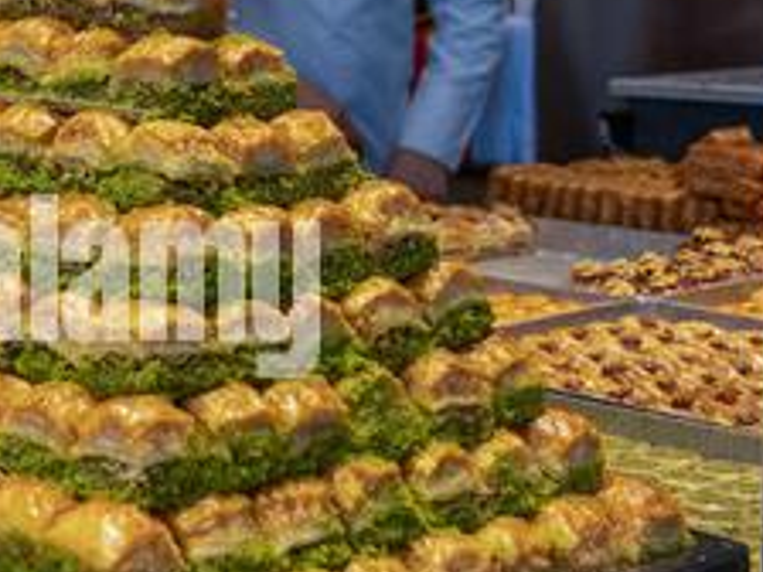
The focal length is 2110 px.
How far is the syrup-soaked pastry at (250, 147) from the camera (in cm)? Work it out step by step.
Edge pixels: (210, 129), (290, 171)
Actual size ≈ 9.5 cm
Apparent size = √((290 − 210)² + (171 − 129)²) = 90 px
Depth = focal length × actual size ÷ apparent size = 2110 × 9.5 ÷ 90 = 222.7 cm
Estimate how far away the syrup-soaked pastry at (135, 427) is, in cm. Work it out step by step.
Edge pixels: (80, 431), (194, 431)
Actual size ≈ 10.4 cm
Apparent size = 194 − 80 = 114 px
Depth = focal length × actual size ÷ apparent size = 2110 × 10.4 ÷ 114 = 192.5 cm
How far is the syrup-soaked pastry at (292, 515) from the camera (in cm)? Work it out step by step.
Edge pixels: (258, 526), (335, 502)
Actual size ≈ 7.6 cm
Apparent size = √((335 − 258)² + (526 − 502)²) = 81 px
Depth = focal length × actual size ÷ apparent size = 2110 × 7.6 ÷ 81 = 198.0 cm
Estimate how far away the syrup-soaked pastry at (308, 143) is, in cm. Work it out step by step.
Edge pixels: (269, 123), (356, 159)
Actual size ≈ 10.1 cm
Apparent size = √((356 − 269)² + (159 − 123)²) = 94 px
Depth = focal length × actual size ÷ apparent size = 2110 × 10.1 ÷ 94 = 226.7 cm
